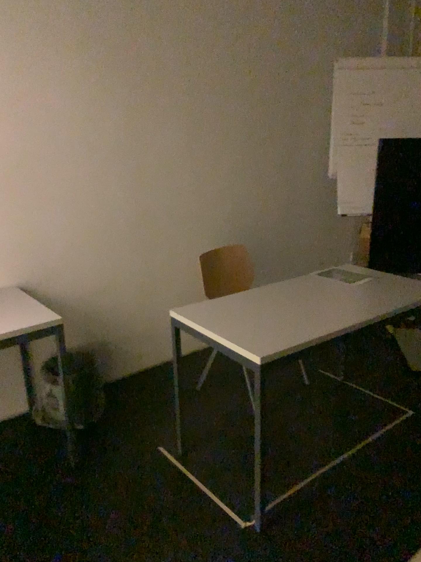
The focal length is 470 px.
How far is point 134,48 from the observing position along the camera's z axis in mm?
2572

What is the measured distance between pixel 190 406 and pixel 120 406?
1.28 feet

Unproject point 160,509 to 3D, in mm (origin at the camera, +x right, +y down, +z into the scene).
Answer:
(-200, 946, 1896)

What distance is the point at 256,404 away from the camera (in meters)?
1.93

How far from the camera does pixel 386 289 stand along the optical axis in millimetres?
2225

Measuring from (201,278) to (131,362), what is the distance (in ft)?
2.37

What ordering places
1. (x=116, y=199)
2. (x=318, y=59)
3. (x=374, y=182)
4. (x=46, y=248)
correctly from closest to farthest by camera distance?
(x=46, y=248)
(x=116, y=199)
(x=374, y=182)
(x=318, y=59)

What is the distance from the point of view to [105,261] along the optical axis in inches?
107

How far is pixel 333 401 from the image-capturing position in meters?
2.63

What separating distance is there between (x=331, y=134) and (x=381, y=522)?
2.58m

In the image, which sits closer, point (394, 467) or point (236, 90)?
point (394, 467)

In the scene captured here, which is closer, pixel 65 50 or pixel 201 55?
pixel 65 50

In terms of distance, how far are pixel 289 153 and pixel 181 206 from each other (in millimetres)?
1031

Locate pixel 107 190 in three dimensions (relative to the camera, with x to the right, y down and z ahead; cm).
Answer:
(-57, -47, 264)

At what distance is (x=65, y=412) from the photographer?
7.83 ft

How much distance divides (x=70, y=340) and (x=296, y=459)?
1421 millimetres

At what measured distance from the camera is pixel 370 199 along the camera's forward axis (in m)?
3.27

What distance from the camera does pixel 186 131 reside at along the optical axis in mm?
2898

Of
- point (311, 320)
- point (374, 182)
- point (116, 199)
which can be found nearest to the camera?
point (311, 320)

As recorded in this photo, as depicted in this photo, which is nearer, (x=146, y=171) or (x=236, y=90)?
(x=146, y=171)

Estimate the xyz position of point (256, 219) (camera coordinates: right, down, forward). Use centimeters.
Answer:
(34, -40, 343)

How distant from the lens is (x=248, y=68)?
10.2 feet

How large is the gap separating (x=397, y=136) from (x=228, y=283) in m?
1.66
